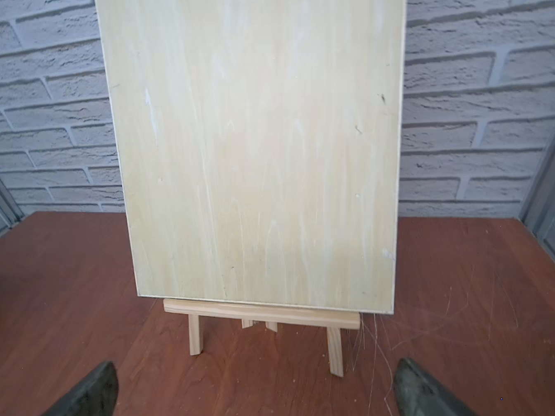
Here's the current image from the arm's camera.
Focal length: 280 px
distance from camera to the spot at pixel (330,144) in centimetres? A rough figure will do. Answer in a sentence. From the viewpoint of this photo, the spot at pixel (330,144) is 25 centimetres away.
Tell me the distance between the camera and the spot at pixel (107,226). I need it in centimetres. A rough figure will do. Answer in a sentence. The spot at pixel (107,226) is at a depth of 61 centimetres.
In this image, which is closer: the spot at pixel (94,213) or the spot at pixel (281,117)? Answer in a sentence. Of the spot at pixel (94,213) and the spot at pixel (281,117), the camera is closer to the spot at pixel (281,117).
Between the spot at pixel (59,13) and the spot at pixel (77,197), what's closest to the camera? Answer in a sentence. In the depth comparison of the spot at pixel (59,13) and the spot at pixel (77,197), the closer one is the spot at pixel (59,13).
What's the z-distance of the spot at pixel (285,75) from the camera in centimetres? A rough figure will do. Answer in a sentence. Along the camera's viewing axis, the spot at pixel (285,75) is 24 centimetres out.
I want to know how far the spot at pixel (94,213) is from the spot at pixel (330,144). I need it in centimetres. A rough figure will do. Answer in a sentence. A string stretched from the spot at pixel (94,213) to the spot at pixel (330,144) would measure 65 centimetres.
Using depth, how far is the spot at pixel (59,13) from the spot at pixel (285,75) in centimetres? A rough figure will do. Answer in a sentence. Going straight from the spot at pixel (59,13) to the spot at pixel (285,75) covers 48 centimetres.
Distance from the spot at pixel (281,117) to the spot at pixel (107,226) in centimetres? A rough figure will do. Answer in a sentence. The actual distance between the spot at pixel (107,226) and the spot at pixel (281,117) is close to 55 centimetres.
